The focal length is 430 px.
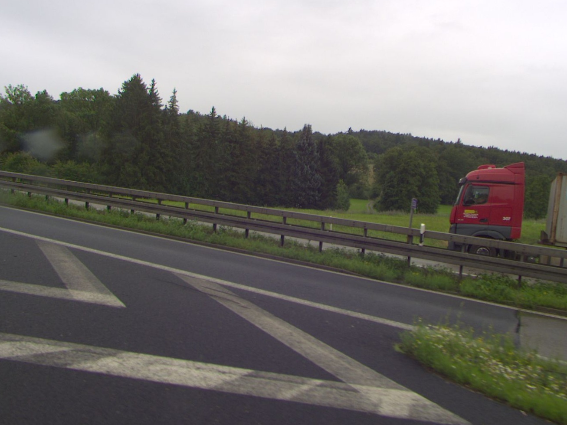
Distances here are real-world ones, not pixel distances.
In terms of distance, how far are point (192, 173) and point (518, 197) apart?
63362 mm

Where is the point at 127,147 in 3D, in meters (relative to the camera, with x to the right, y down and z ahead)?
(-25.21, -10.22, 70.19)

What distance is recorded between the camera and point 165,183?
7237 cm

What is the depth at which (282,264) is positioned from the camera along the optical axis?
10851 millimetres

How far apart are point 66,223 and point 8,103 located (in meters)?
81.4

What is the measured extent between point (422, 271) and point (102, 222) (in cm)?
1103

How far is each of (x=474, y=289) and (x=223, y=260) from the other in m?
5.83

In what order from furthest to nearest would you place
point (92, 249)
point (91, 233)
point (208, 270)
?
point (91, 233) → point (92, 249) → point (208, 270)

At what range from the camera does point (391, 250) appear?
11348 mm

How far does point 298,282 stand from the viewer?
28.4 feet

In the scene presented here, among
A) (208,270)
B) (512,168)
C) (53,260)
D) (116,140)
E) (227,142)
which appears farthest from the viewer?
(227,142)

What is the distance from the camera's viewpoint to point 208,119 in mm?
75661

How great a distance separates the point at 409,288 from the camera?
939cm

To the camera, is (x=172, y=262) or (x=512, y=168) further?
(x=512, y=168)

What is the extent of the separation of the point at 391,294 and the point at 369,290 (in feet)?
1.41

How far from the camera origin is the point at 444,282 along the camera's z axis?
33.3ft

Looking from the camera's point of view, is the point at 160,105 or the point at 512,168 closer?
the point at 512,168

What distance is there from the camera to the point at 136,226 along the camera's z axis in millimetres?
14658

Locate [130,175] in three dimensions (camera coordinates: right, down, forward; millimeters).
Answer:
(-24353, -5679, 69156)

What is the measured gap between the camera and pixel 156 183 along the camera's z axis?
71.2 m

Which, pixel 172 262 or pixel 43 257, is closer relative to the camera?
pixel 43 257

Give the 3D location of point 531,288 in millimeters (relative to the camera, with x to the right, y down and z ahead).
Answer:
(5768, 1709, 9808)

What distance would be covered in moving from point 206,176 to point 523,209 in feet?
219
